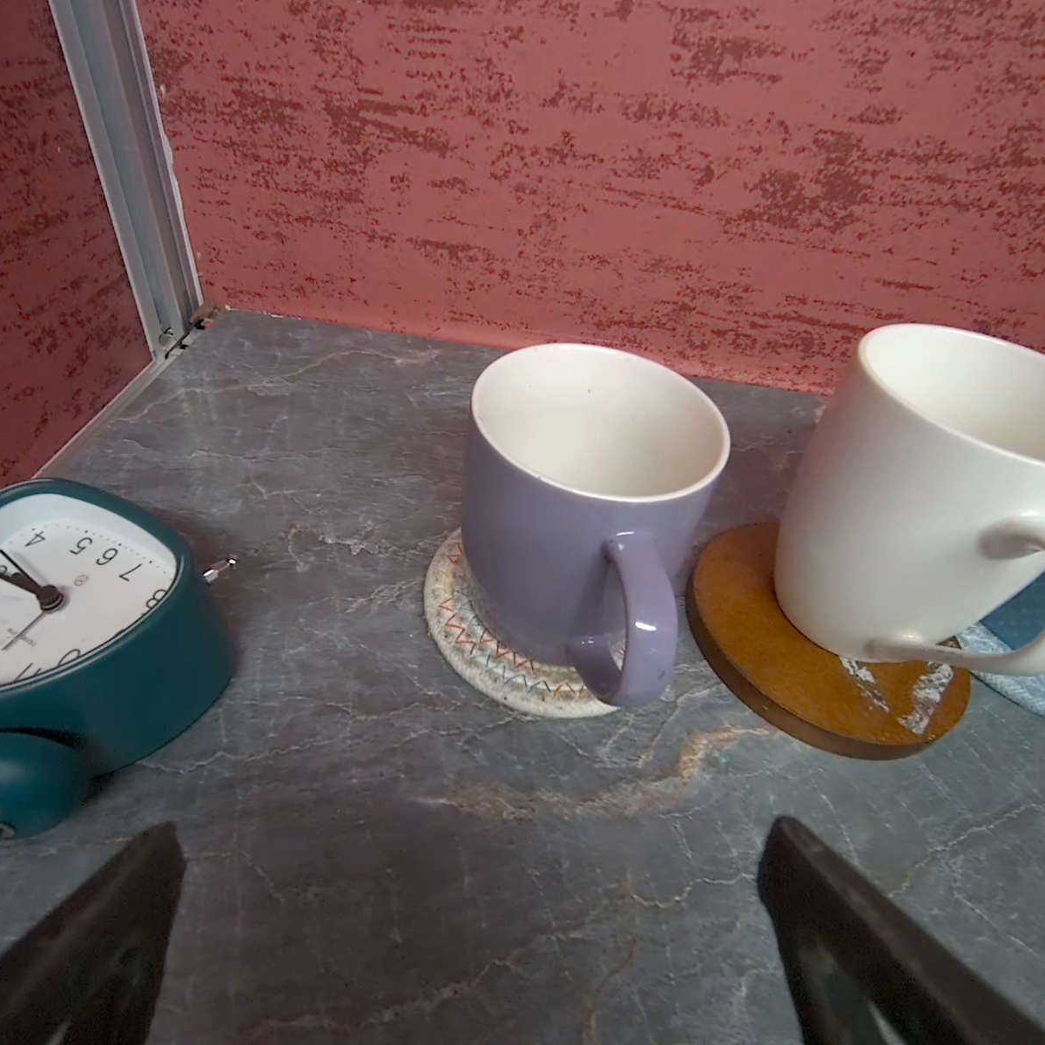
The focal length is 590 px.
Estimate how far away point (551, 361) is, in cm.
22.6
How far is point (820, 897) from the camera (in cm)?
7.9
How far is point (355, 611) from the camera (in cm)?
24.9
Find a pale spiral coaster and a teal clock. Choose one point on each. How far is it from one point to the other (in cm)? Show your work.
Pale spiral coaster: pixel (542, 691), depth ≈ 22.1 cm
Teal clock: pixel (43, 629), depth ≈ 18.1 cm
Gap in the image plane ≈ 16.1 cm
Depth gap = 22.1 - 18.1 = 4.0 cm
Total distance = √(gap in the image plane² + depth gap²) = √(16.1² + 4.0²) = 16.6 cm
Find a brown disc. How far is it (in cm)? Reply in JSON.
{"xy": [856, 709], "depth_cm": 21.9}
